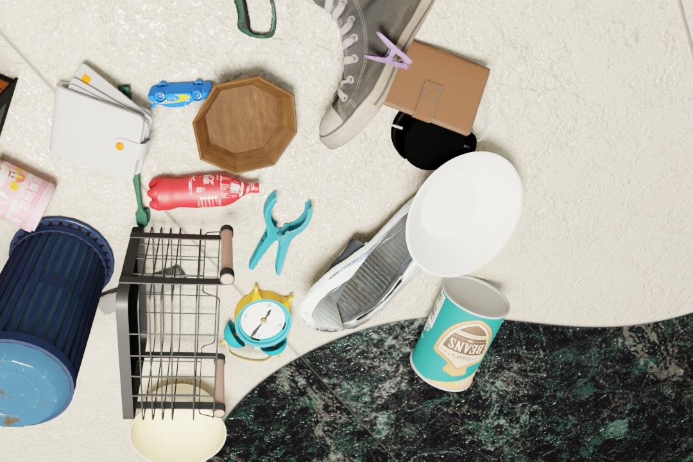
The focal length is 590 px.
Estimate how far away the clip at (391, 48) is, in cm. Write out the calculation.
Opposite edges: (377, 31), (407, 68)
Actual size: about 5.0 cm
Size in the image = sqrt((407 - 377)^2 + (68 - 31)^2) = 48 px
Distance from the camera = focal length * actual size / size in the image = 590 * 5.0 / 48 = 61.5 cm
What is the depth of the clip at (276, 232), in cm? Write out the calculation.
Opposite edges: (274, 190), (253, 268)
Actual size: about 11.2 cm
Size in the image = sqrt((274 - 253)^2 + (268 - 190)^2) = 81 px
Distance from the camera = focal length * actual size / size in the image = 590 * 11.2 / 81 = 81.6 cm
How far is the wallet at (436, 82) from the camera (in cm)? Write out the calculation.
Opposite edges: (397, 70), (479, 104)
Actual size: about 10.5 cm
Size in the image = sqrt((479 - 397)^2 + (104 - 70)^2) = 89 px
Distance from the camera = focal length * actual size / size in the image = 590 * 10.5 / 89 = 69.6 cm
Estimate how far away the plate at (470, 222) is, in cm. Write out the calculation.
Opposite edges: (463, 154), (463, 275)
Actual size: about 15.9 cm
Size in the image = 275 - 154 = 121 px
Distance from the camera = focal length * actual size / size in the image = 590 * 15.9 / 121 = 77.5 cm
